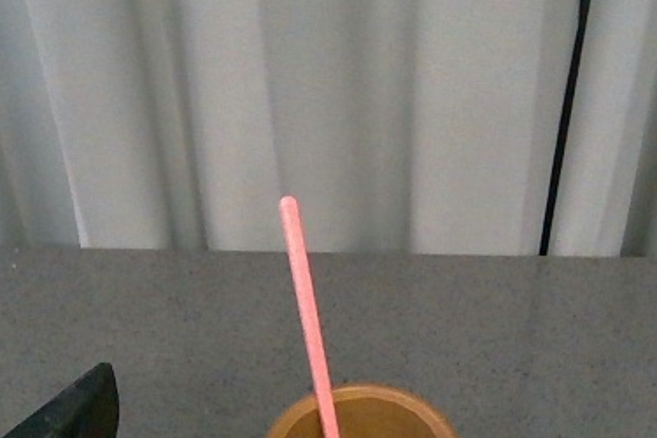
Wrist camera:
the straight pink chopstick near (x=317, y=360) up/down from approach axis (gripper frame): 133 mm down
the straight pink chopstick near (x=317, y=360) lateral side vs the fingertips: left
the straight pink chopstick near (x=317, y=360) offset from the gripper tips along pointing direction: 160 mm
